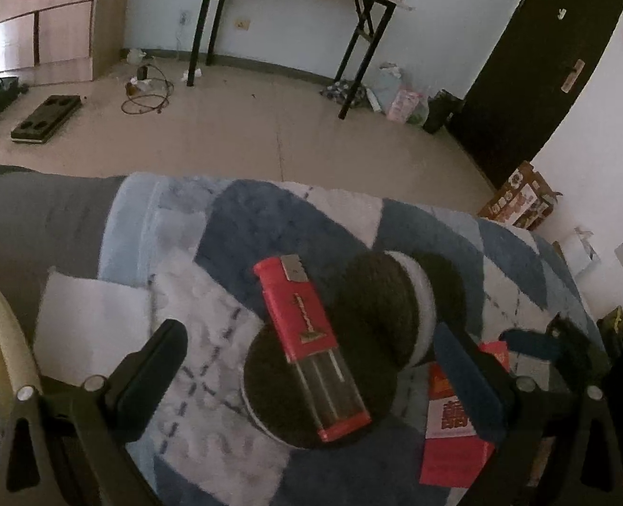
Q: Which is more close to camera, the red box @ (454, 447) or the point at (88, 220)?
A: Pretty sure it's the red box @ (454, 447).
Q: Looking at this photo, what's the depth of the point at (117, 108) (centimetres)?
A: 99.5 cm.
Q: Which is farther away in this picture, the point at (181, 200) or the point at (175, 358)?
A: The point at (181, 200) is the farther one.
